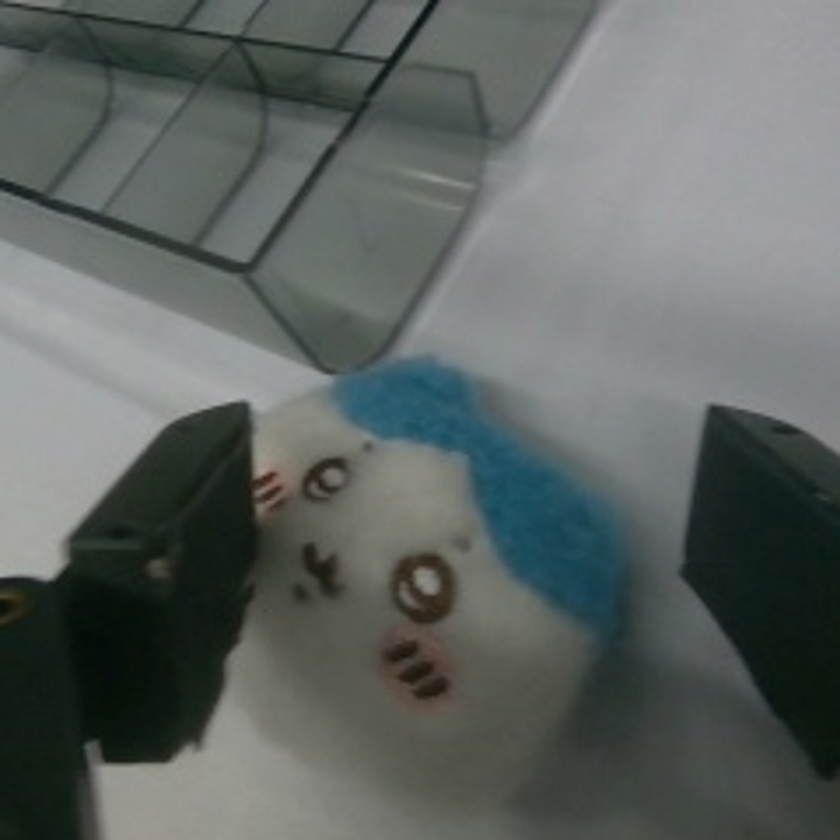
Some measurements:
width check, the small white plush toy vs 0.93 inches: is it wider Yes
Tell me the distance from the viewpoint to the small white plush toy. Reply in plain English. The small white plush toy appears at a camera distance of 3.7 inches.
